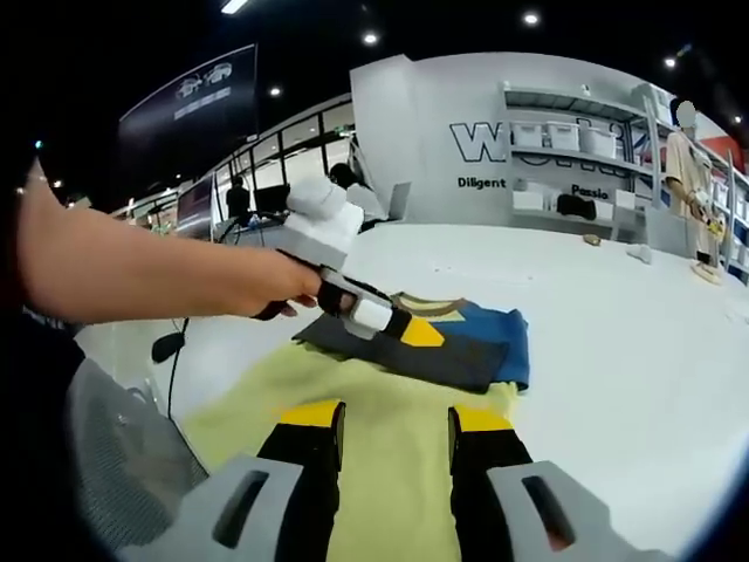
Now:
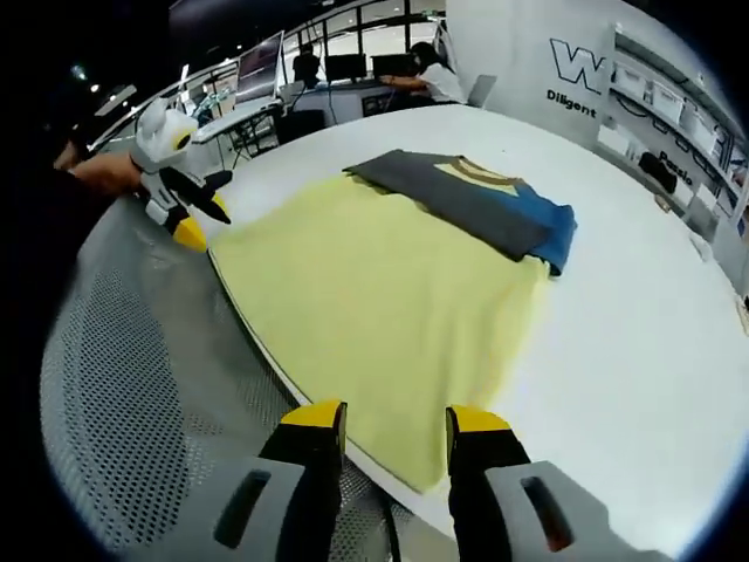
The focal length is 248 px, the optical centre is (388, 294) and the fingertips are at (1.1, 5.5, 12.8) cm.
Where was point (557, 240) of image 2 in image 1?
[516, 353]
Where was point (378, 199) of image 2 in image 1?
[337, 367]
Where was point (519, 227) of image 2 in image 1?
[475, 356]
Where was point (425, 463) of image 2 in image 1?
out of view
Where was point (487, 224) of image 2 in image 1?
[446, 366]
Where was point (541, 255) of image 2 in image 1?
[505, 378]
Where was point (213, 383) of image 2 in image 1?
out of view
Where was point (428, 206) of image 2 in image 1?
[386, 366]
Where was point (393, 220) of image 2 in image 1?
[358, 389]
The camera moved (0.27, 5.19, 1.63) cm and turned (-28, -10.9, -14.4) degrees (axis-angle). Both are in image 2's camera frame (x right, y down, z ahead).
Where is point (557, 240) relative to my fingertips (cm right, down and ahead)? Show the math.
Match in image 1: (516, 353)
Lens distortion: too large to triangulate
Estimated depth ~ 24.2 cm
Right of the camera ~ 20.2 cm
Down from the camera ~ -6.4 cm
From the fingertips = (right, down, depth) - fingertips = (20.2, -6.4, 24.2) - (1.1, 5.5, 12.8) = (19.1, -11.9, 11.4) cm
Between the fingers? no
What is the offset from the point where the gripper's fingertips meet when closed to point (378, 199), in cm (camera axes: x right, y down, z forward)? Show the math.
Match in image 1: (337, 367)
Lens distortion: too large to triangulate
Estimated depth ~ 30.7 cm
Right of the camera ~ -1.3 cm
Down from the camera ~ -12.3 cm
From the fingertips = (right, down, depth) - fingertips = (-1.3, -12.3, 30.7) - (1.1, 5.5, 12.8) = (-2.4, -17.8, 17.9) cm
Between the fingers? no
